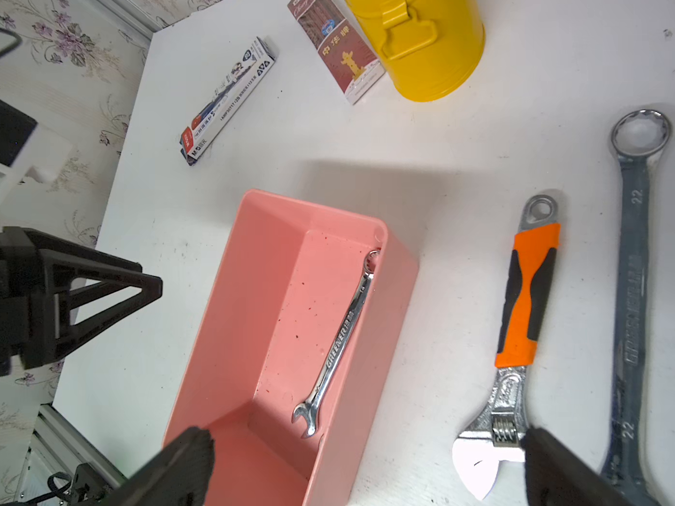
**In 3D, how far are the fingertips from the yellow cup near (424, 38)? (Unit: centimetres) Just the number.**
26.0

**How far must I translate sideways so my jaws align with the orange-handled adjustable wrench near (526, 299)? (Unit: centimetres)**
right 11.7

**What depth would a depth sensor at the camera report for the orange-handled adjustable wrench near (526, 299)? (Unit: centimetres) Just the number.**
22.6

